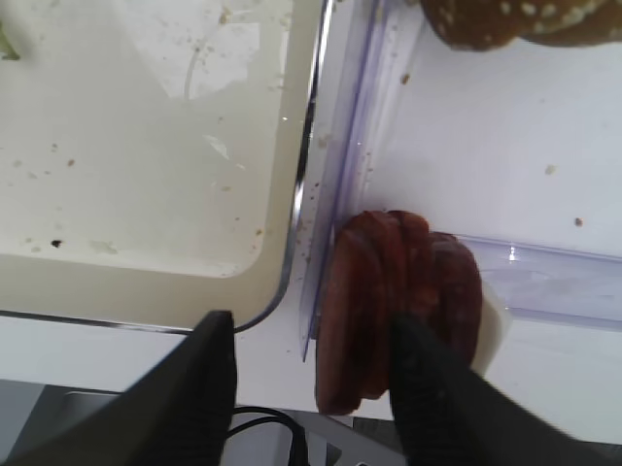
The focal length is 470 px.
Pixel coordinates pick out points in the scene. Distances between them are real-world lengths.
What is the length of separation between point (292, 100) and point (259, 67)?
0.02m

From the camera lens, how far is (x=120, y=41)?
157 mm

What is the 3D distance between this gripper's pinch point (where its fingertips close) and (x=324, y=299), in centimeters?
3.7

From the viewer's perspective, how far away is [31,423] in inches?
14.96

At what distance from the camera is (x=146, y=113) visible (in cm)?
16.7

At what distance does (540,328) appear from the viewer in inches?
8.46

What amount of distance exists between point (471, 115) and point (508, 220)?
47 millimetres

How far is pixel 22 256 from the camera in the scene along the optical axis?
0.622 ft

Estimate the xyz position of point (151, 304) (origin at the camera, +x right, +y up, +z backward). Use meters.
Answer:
(-0.063, -0.033, -0.183)

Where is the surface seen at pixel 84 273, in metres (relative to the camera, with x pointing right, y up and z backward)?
(-0.091, -0.022, -0.189)

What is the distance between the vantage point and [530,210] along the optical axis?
18.9cm

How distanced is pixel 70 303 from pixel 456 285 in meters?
0.14

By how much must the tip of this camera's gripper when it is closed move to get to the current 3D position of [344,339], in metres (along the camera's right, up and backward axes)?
(0.009, 0.000, -0.009)

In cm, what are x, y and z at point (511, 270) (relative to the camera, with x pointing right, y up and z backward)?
(8.3, -2.2, -20.0)

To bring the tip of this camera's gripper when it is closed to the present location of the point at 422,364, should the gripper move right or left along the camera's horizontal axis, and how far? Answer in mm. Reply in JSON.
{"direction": "right", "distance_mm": 22}

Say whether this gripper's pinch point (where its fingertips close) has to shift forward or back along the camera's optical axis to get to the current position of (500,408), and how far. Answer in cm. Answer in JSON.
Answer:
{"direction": "back", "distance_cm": 4.2}

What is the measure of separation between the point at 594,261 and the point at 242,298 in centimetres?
14.6

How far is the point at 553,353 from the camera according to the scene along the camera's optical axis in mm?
222

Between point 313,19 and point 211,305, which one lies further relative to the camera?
point 211,305

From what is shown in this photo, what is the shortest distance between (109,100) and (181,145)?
2.8cm

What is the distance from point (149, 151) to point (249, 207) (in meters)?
0.04

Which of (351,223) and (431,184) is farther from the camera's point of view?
(431,184)

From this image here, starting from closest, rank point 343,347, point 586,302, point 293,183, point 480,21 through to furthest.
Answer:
1. point 480,21
2. point 343,347
3. point 293,183
4. point 586,302

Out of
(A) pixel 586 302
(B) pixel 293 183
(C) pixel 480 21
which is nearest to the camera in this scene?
(C) pixel 480 21

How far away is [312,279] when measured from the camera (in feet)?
0.66

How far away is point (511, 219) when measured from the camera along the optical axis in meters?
0.19

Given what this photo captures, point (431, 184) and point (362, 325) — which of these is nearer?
point (362, 325)
